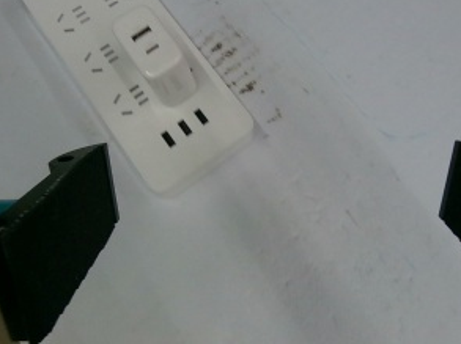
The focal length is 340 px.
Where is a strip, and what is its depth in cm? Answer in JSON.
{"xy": [139, 91], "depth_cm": 24.6}
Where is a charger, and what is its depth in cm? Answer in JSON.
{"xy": [153, 62], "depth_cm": 21.4}
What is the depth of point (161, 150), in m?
0.235
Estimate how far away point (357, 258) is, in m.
0.246
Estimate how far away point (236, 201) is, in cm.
25.5
